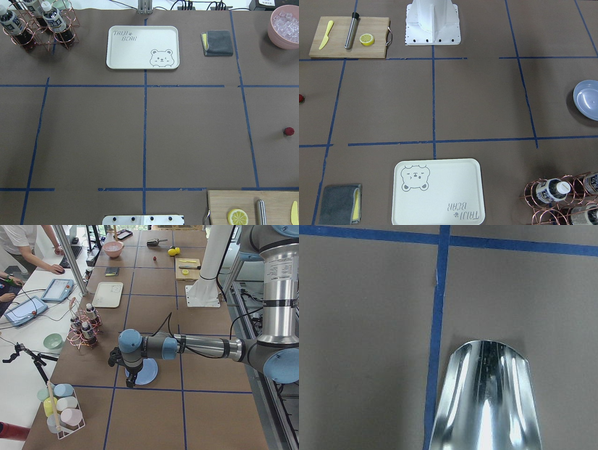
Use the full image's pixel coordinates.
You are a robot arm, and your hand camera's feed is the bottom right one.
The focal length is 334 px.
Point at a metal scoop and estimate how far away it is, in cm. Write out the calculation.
Pixel: (489, 414)
Edge pixels: (437, 405), (534, 405)
Size in pixels = 534 - 437 = 97 px
Real size: about 9.2 cm
Distance from the camera = focal length * real size / size in pixels = 334 * 9.2 / 97 = 31.7 cm
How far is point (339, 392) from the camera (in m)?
0.332
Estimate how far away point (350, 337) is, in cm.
33.3
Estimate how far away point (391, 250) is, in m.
0.334
